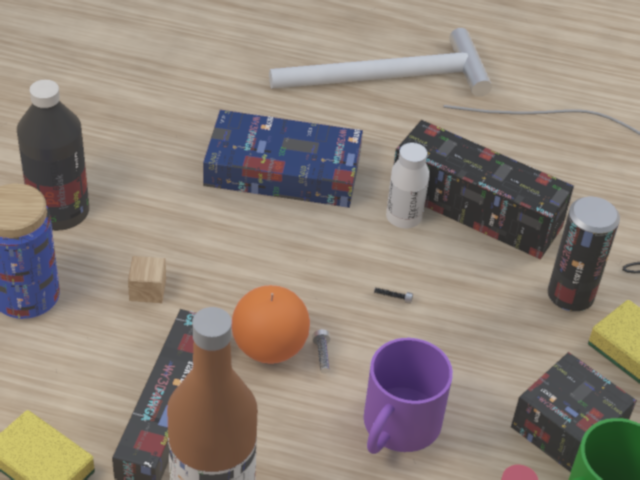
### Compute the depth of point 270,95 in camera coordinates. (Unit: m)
From the viewpoint of this photo, point 270,95 is 1.67 m away.

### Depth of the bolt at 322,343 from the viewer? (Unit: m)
The depth of the bolt at 322,343 is 1.38 m.

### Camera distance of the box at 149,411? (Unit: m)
In camera coordinates, the box at 149,411 has a depth of 1.28 m.

